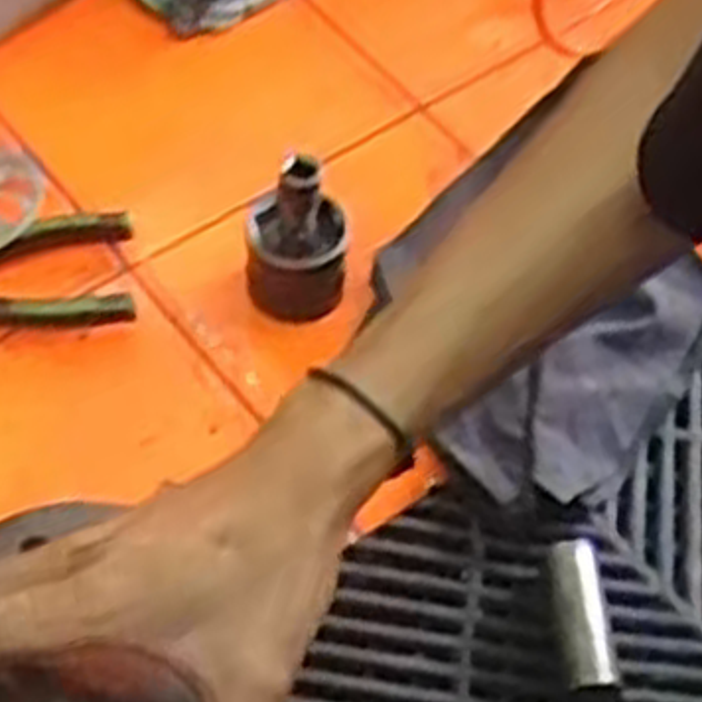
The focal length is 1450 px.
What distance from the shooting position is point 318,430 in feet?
1.593

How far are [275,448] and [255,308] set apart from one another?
0.816ft

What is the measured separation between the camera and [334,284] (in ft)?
2.396

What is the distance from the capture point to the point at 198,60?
837mm

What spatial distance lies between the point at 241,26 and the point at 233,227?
149mm

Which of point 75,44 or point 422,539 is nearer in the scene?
point 422,539

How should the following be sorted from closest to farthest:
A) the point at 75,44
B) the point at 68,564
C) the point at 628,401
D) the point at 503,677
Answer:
1. the point at 68,564
2. the point at 503,677
3. the point at 628,401
4. the point at 75,44

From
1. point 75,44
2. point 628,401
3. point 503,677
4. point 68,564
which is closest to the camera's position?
point 68,564

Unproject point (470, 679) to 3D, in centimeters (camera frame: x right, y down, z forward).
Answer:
(5.3, 14.5, 63.8)

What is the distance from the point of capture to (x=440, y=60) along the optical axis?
0.917 meters

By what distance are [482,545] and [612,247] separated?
205 mm

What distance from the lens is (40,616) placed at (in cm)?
45.8

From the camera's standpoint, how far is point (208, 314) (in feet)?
2.417

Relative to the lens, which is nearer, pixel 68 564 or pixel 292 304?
pixel 68 564

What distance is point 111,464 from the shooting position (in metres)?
0.694

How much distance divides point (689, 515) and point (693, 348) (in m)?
0.086

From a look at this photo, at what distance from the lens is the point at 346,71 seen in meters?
0.887

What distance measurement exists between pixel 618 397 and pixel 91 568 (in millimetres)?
330

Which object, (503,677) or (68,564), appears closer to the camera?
(68,564)

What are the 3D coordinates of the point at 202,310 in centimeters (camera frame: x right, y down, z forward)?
(-7.6, -2.0, 73.8)

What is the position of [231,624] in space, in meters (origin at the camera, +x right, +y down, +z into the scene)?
(-0.038, 0.087, 0.458)

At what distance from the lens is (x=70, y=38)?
33.06 inches

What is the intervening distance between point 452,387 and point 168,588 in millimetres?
118
